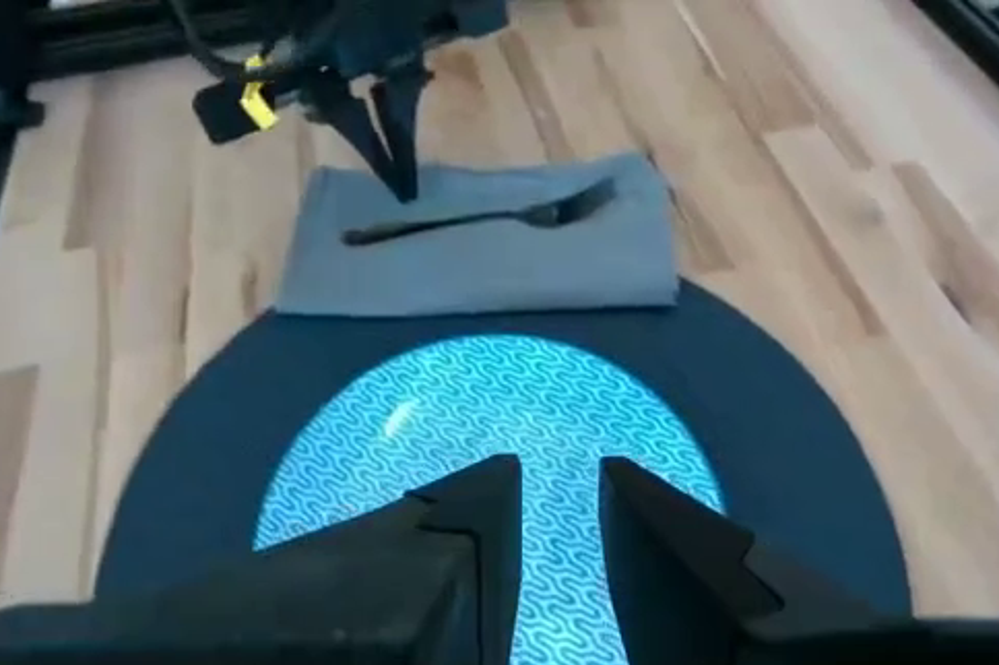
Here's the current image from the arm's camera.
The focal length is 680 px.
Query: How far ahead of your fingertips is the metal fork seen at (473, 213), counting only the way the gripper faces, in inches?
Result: 13.7 inches more.
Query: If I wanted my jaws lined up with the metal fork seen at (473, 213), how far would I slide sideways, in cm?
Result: 2.9 centimetres left.
